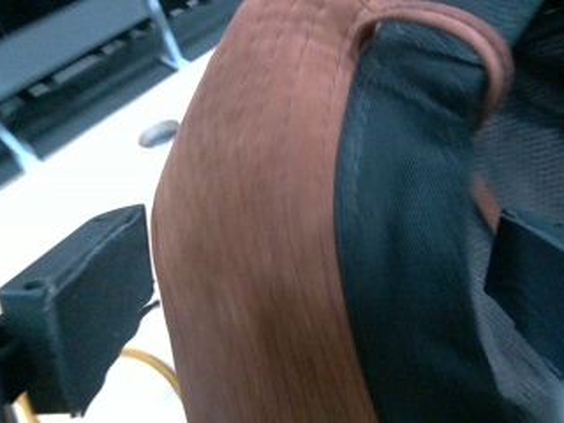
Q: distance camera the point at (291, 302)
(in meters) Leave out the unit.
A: 0.098
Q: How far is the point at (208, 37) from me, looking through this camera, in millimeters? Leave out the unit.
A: 1834
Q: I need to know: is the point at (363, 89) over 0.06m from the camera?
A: Yes.
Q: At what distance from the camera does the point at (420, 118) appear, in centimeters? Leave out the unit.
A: 10.7
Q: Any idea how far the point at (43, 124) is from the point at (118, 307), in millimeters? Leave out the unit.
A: 1891
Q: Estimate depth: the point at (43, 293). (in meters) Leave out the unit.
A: 0.061
